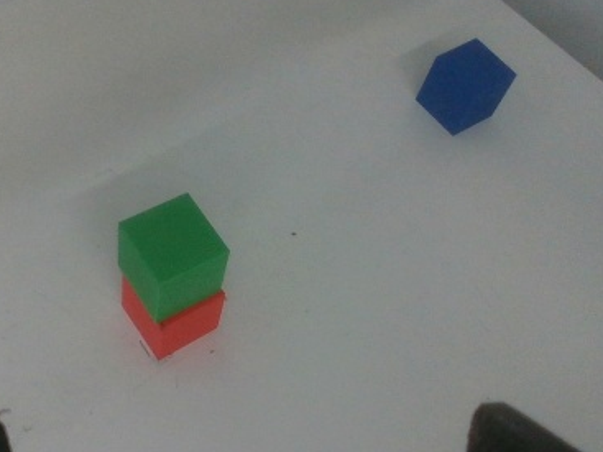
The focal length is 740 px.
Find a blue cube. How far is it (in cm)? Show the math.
Pixel: (469, 79)
Endpoints: (437, 57), (492, 113)
Size in the image = √((492 − 437)² + (113 − 57)²) = 78 px
Real size ≈ 6.9 cm
Depth = focal length × real size / size in the image = 740 × 6.9 / 78 = 65.5 cm
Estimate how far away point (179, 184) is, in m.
0.590
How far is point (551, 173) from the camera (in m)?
0.625
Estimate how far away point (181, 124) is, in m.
0.622
